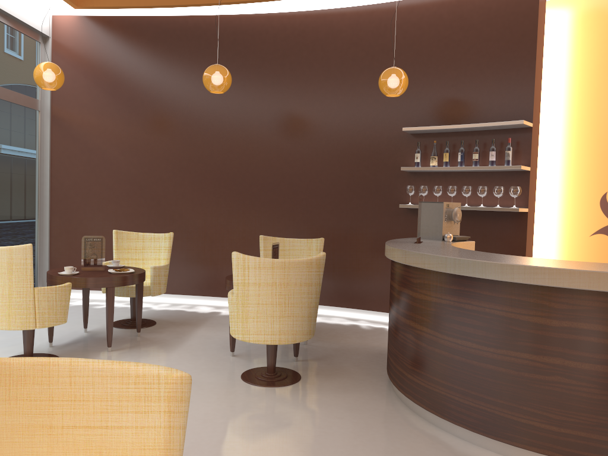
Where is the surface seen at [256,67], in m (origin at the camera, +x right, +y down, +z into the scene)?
(-0.61, -2.06, 6.79)

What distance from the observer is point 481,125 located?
5459 millimetres

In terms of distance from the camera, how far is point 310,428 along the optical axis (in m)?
3.26

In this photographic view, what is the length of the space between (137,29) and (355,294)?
451 cm

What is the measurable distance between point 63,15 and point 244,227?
391 centimetres

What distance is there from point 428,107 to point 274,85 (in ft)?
6.54

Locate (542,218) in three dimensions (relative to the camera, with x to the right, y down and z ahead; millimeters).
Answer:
(2761, -107, 6098)

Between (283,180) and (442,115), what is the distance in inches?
83.0

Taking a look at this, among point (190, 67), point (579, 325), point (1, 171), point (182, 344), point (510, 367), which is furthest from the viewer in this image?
point (190, 67)

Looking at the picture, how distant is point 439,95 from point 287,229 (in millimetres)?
2451

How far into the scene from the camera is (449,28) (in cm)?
590

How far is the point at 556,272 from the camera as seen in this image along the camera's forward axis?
2716 millimetres

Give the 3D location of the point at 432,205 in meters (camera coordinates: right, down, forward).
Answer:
(1.15, -0.20, 4.70)

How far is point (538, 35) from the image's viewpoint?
5.34 m

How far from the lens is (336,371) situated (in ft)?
14.3

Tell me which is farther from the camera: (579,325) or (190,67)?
(190,67)

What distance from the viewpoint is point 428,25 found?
6.02m

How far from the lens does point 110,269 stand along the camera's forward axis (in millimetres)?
5036

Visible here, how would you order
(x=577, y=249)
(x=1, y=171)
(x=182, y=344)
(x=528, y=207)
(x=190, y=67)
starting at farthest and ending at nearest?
(x=190, y=67)
(x=1, y=171)
(x=577, y=249)
(x=528, y=207)
(x=182, y=344)

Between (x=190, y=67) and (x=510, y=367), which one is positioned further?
(x=190, y=67)

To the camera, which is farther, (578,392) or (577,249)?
(577,249)

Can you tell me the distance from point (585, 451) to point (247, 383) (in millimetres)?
2290

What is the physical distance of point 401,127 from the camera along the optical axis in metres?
6.21
